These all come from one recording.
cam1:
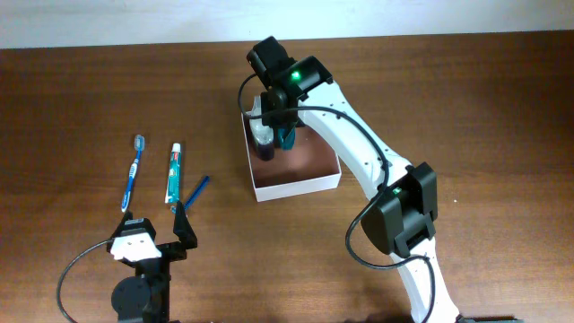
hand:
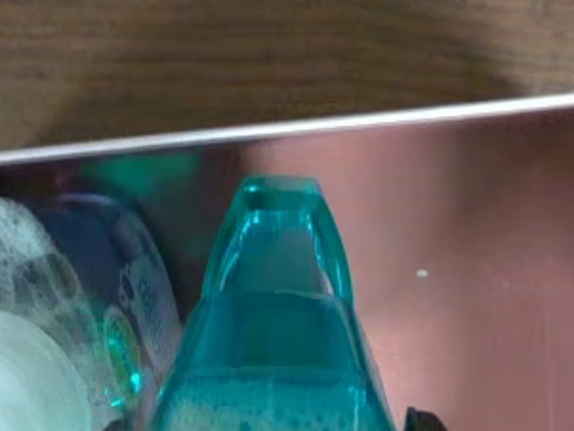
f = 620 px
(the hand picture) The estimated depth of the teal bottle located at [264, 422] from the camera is 7 centimeters.
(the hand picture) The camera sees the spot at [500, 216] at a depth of 22 centimeters.
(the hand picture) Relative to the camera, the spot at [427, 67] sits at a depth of 22 centimeters.
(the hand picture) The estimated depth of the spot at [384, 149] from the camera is 22 centimeters.
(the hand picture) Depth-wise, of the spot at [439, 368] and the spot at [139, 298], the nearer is the spot at [139, 298].
